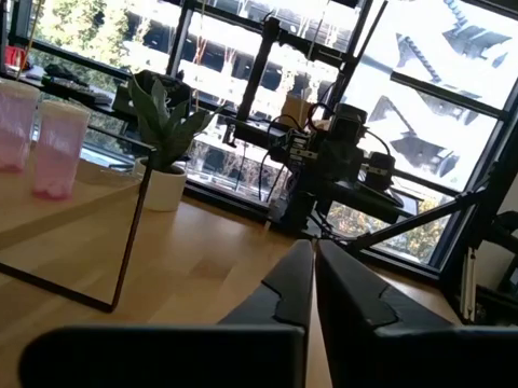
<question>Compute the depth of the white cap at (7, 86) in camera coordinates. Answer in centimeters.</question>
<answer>Depth: 23.0 centimeters.</answer>
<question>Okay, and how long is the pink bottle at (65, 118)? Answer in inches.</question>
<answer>Roughly 2.5 inches at its longest.</answer>
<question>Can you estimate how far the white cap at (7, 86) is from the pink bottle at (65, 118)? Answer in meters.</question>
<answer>It comes to 0.050 meters.</answer>
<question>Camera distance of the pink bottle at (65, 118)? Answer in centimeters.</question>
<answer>22.3 centimeters.</answer>
